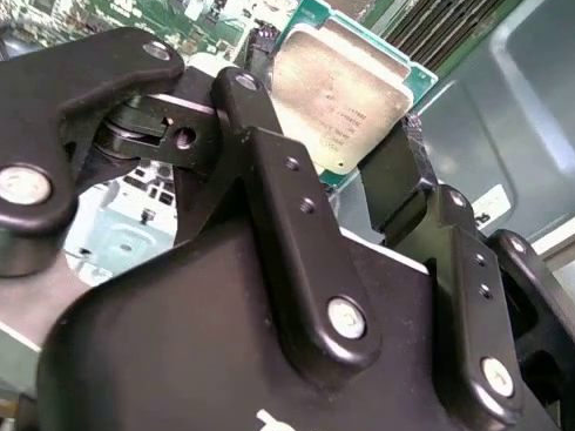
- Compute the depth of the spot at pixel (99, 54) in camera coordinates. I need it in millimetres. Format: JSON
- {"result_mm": 92}
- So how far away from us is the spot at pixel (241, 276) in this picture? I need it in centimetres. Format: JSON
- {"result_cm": 7}
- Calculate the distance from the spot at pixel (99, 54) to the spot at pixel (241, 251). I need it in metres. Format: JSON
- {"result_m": 0.05}
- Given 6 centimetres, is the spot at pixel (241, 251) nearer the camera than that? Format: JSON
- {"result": false}
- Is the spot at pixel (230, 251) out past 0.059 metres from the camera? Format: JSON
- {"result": true}
